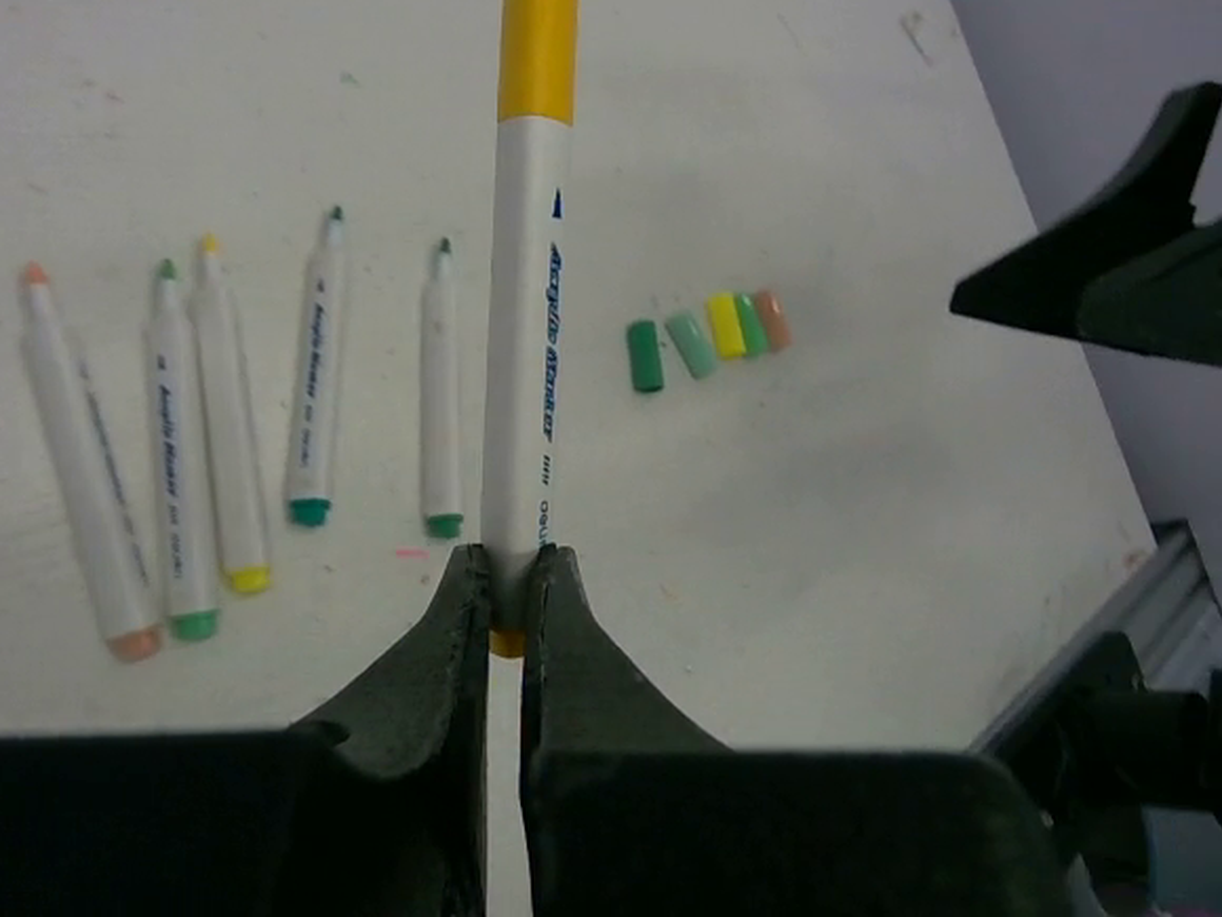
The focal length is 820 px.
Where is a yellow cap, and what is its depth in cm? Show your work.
Location: (538, 30)
Opposite edges: (502, 19), (575, 23)
Span in the image = √((575 − 502)² + (23 − 19)²) = 73 px
Real span ≈ 1.2 cm
Distance from the camera = focal length × real span ÷ span in the image = 820 × 1.2 ÷ 73 = 13.5 cm
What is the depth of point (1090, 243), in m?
0.30
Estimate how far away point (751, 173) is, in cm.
44.8
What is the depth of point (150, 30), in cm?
26.9
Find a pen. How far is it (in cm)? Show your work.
Location: (66, 395)
Opposite edges: (28, 263), (138, 659)
Span in the image = √((138 − 28)² + (659 − 263)²) = 411 px
Real span ≈ 11.5 cm
Distance from the camera = focal length × real span ÷ span in the image = 820 × 11.5 ÷ 411 = 22.9 cm
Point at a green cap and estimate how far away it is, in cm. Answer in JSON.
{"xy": [308, 511], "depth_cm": 25.4}
